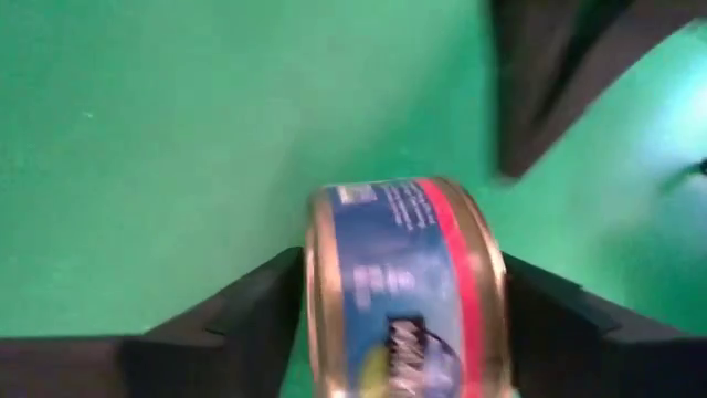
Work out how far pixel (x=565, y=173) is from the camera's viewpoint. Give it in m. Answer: 0.228 metres
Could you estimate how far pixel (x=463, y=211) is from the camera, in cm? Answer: 9.1 centimetres
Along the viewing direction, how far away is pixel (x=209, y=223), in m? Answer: 0.157 metres
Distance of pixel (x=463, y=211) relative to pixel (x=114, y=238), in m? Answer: 0.138 metres
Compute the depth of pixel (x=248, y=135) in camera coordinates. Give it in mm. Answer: 179 millimetres
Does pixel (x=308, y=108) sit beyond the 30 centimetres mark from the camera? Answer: No
